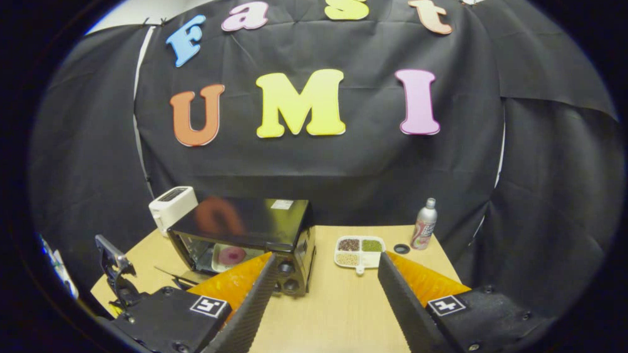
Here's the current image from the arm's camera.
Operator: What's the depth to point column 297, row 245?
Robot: 371 mm
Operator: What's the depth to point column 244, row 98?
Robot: 714 mm
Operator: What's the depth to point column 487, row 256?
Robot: 592 mm
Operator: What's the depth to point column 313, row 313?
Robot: 360 mm
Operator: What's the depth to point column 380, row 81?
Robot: 628 mm
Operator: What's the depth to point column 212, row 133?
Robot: 768 mm
